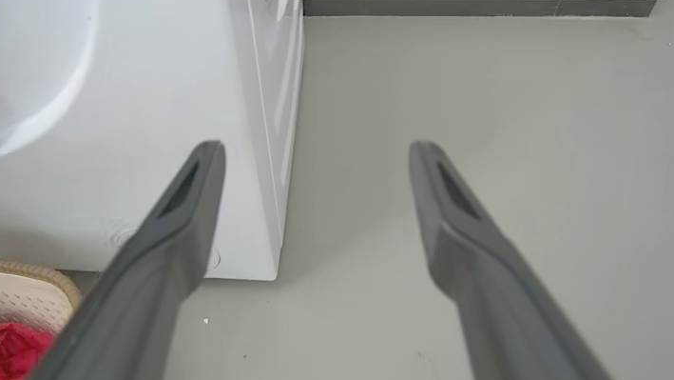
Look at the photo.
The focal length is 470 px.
> Distance from camera to the surface at 490,160: does it exceed 1700 mm? (yes/no)
No.
> Guess how far the surface at 21,223 is from the lens. Report lengths in mm.
456
> I'm trying to figure out if the surface at 356,306 or the surface at 655,190 is closer to the camera. Which?
surface at 356,306
> If I'm looking through this camera, how far away is the surface at 89,359? Report lengths in mm.
63
